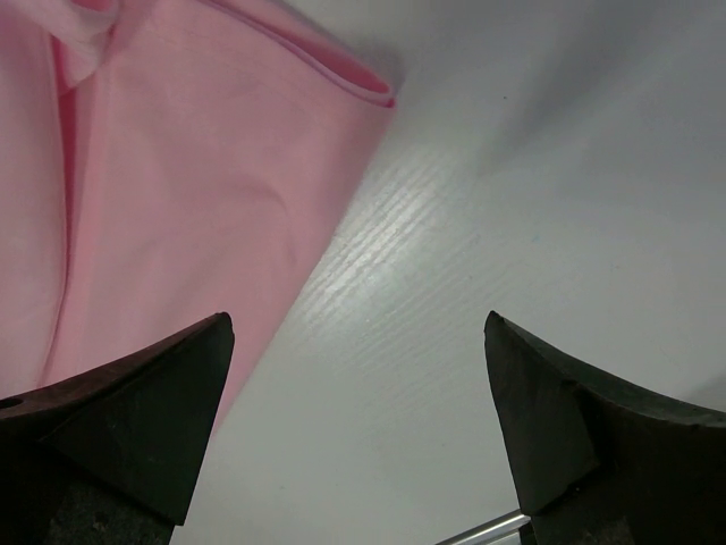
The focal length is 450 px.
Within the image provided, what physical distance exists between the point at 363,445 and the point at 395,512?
8.9cm

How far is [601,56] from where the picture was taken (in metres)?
0.158

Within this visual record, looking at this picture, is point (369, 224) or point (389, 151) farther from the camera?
point (369, 224)

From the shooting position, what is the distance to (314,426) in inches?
11.63

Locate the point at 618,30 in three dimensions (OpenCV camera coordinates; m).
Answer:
(0.085, -0.083, 0.153)

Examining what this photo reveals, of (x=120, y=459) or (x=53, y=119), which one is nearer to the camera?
(x=120, y=459)

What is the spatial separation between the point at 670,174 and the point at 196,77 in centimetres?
19.4

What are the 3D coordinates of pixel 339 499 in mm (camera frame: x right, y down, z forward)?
(-25, 178, 345)

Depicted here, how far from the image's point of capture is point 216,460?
331 millimetres

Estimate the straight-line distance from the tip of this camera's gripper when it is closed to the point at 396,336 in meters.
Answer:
0.097

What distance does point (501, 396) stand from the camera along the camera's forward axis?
0.428ft

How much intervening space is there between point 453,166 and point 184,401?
0.134 m

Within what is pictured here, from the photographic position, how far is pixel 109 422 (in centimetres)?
8.1

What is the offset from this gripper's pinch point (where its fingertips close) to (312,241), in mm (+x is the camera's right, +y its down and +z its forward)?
(-23, -32, 64)

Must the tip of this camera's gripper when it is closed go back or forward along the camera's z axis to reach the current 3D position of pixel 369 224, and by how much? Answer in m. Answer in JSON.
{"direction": "forward", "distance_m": 0.056}

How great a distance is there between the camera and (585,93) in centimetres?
16.5

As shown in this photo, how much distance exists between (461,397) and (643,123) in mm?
172

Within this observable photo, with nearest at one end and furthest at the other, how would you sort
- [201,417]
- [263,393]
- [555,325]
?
[201,417] < [555,325] < [263,393]

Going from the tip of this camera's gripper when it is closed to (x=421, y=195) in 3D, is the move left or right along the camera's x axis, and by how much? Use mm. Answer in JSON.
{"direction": "right", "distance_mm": 27}

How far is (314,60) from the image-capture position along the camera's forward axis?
16.7cm

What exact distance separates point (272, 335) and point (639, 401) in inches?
7.96

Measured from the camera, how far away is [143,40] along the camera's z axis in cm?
16.9

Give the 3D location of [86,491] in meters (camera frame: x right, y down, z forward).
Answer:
(-0.049, 0.038, 0.075)

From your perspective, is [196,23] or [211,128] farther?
[211,128]

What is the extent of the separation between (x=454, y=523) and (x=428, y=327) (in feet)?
0.681

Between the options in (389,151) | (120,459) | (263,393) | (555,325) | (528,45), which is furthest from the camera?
(263,393)

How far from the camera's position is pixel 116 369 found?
0.095 m
